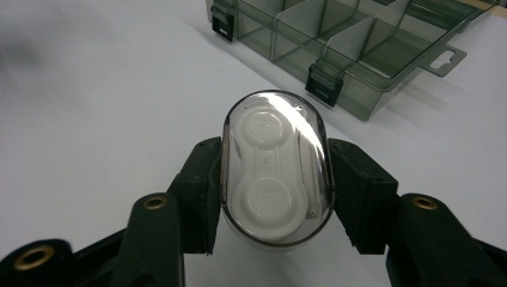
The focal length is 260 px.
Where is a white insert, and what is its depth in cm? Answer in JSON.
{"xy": [275, 164], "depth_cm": 8.0}
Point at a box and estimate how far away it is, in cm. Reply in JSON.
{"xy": [352, 48], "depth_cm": 20.7}
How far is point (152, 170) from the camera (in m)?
0.161
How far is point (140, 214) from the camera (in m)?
0.063
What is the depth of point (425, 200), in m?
0.068
